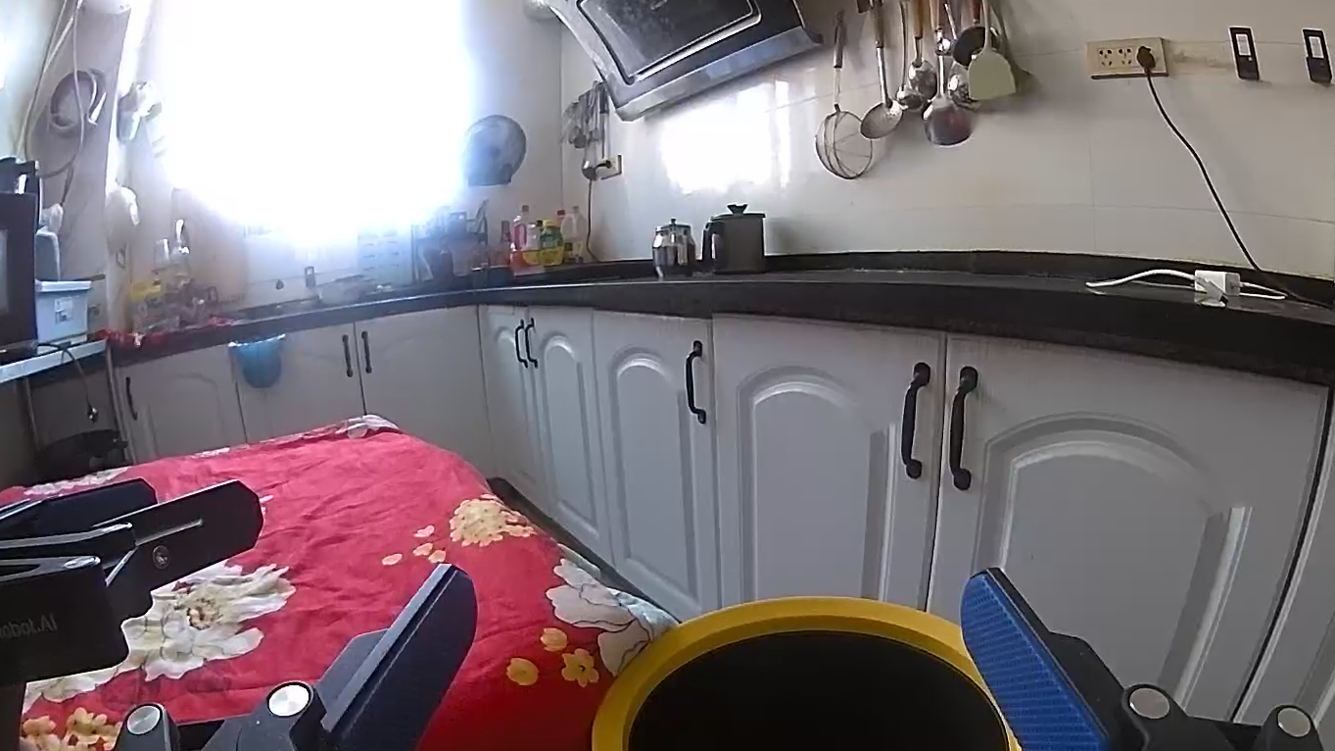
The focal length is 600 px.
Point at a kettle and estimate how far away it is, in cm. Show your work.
Position in the image: (732, 239)
Endpoints: (703, 238), (763, 238)
Size in the image = 763 − 703 = 60 px
Physical size ≈ 15.4 cm
Depth = focal length × physical size / size in the image = 600 × 15.4 / 60 = 154.0 cm
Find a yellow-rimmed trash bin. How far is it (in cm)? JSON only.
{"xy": [802, 690], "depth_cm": 44.2}
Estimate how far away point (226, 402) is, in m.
1.338
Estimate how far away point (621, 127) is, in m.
2.042
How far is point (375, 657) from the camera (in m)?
0.081
